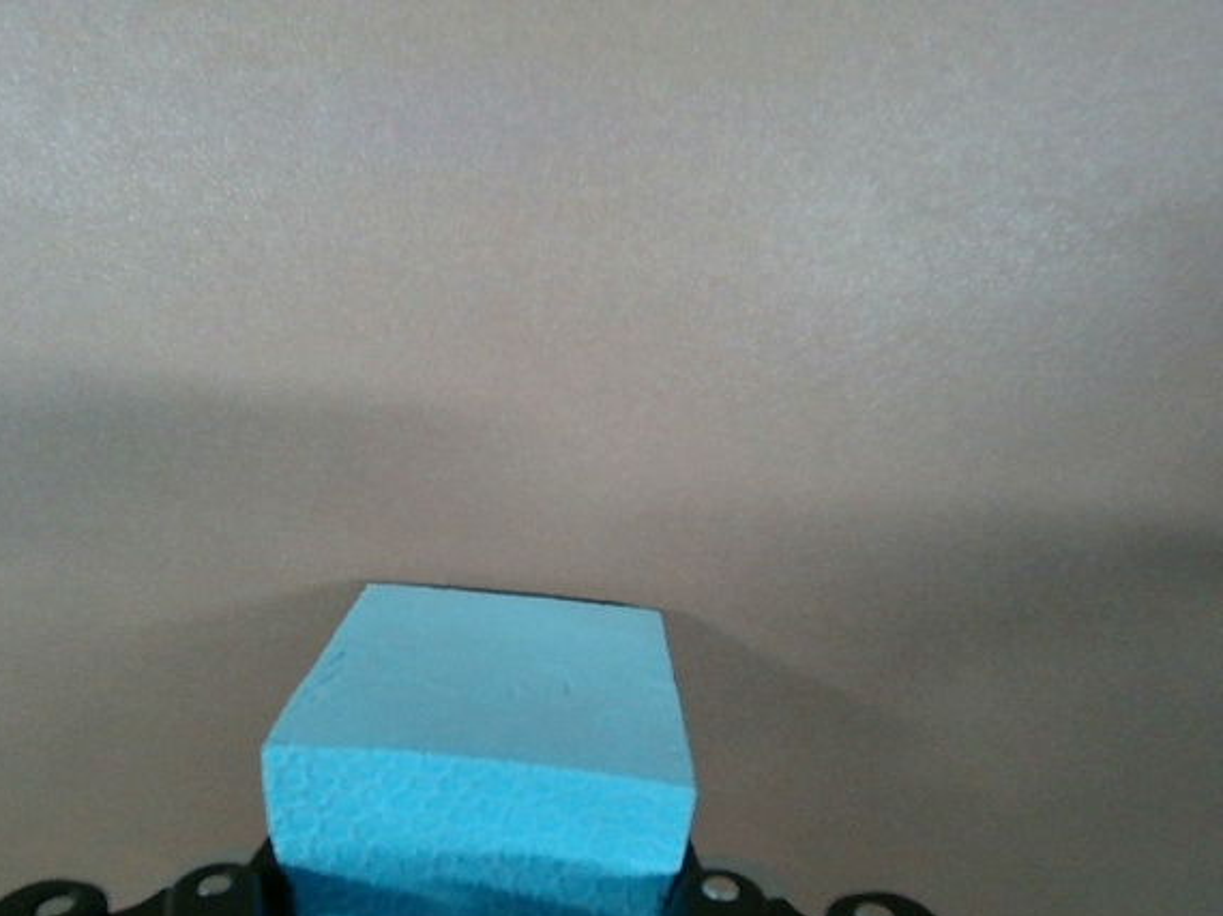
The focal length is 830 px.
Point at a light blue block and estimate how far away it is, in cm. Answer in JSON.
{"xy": [481, 773], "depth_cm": 11.4}
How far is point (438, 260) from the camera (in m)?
0.160
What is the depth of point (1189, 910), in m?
0.181
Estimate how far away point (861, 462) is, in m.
0.165
